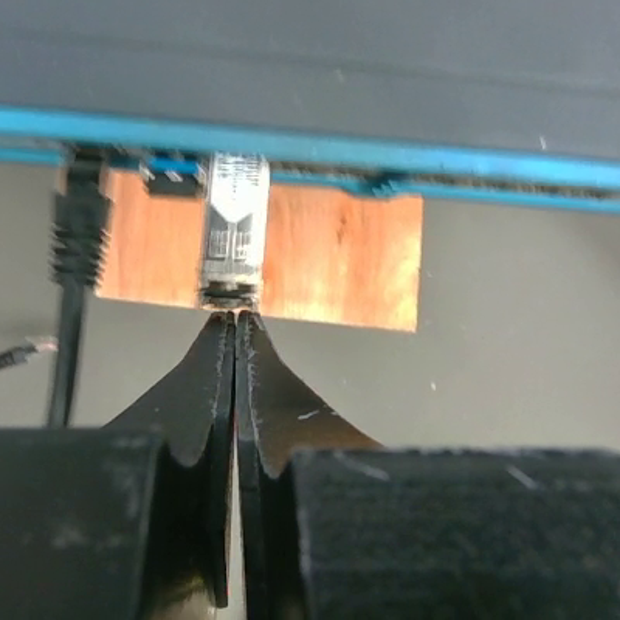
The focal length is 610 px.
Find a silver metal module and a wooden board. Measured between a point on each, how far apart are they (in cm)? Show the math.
Silver metal module: pixel (239, 182), depth ≈ 13.5 cm
Wooden board: pixel (341, 254), depth ≈ 42.6 cm
Gap across the image ≈ 7.8 cm
Depth gap = 42.6 - 13.5 = 29.1 cm
Straight-line distance = sqrt(gap across the image^2 + depth gap^2) = sqrt(7.8^2 + 29.1^2) = 30.1 cm
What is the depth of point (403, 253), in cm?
43.2
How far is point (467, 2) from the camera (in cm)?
13.4
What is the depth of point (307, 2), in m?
0.131
